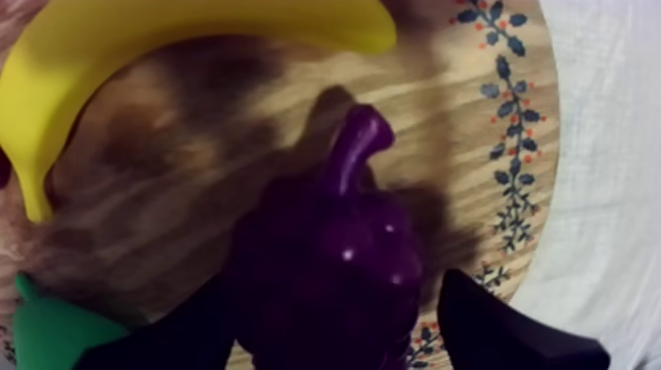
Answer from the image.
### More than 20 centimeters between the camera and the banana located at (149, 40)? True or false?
false

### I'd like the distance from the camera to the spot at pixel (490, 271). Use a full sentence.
Relative to the camera, the spot at pixel (490, 271) sits at a depth of 15.6 centimeters.

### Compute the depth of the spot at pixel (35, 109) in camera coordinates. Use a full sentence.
In this image, the depth of the spot at pixel (35, 109) is roughly 9.7 centimeters.

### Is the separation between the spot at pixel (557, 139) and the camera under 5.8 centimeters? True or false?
false

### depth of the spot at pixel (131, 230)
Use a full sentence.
The camera is separated from the spot at pixel (131, 230) by 14.3 centimeters.

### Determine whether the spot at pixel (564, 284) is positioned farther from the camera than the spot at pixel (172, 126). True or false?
true

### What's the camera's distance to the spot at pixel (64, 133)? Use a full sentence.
The depth of the spot at pixel (64, 133) is 11.6 centimeters.

